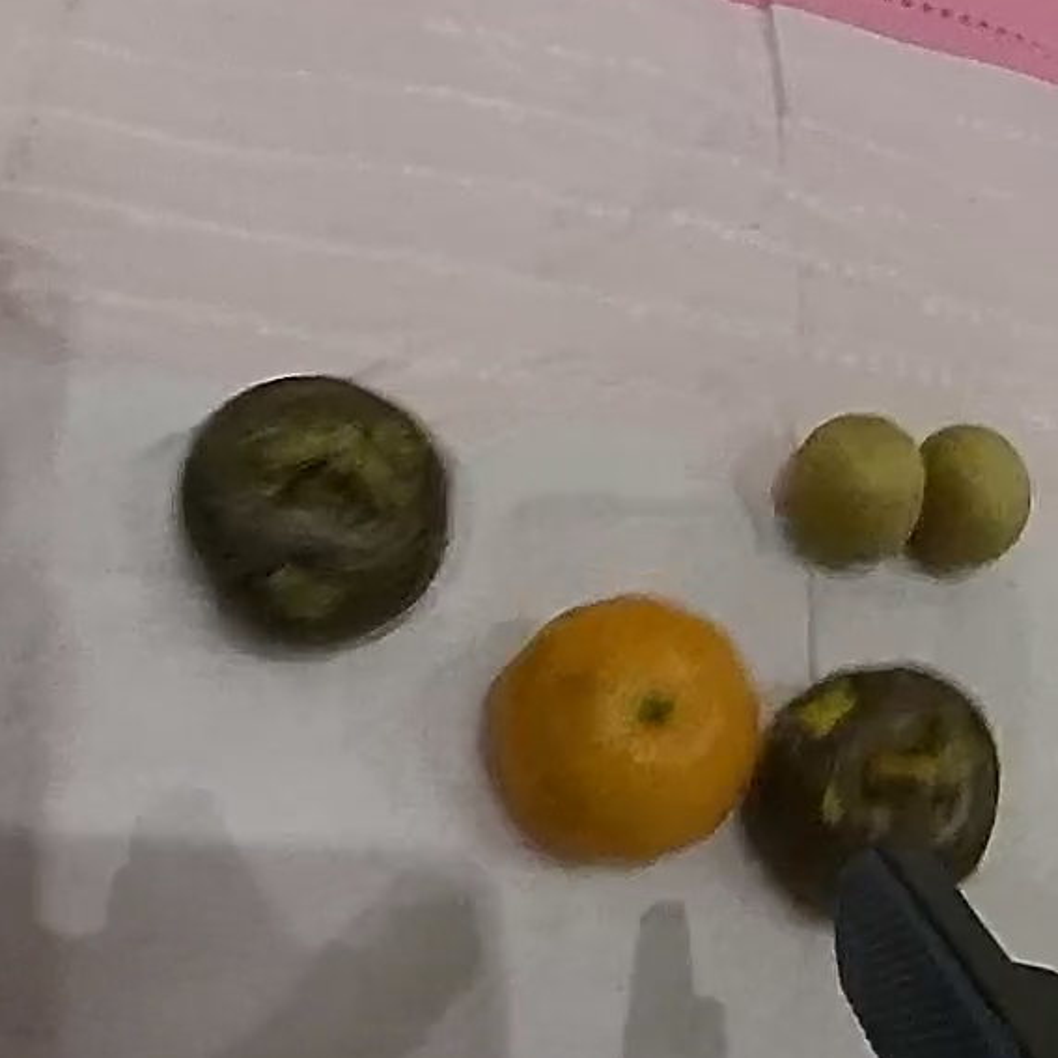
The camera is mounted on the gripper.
- the dark wrinkly fruit @ (x=306, y=487) aperture needed: 3.8 cm
- the green fruit @ (x=857, y=480) ↔ the dark wrinkly fruit @ (x=306, y=487) distance: 9.0 cm
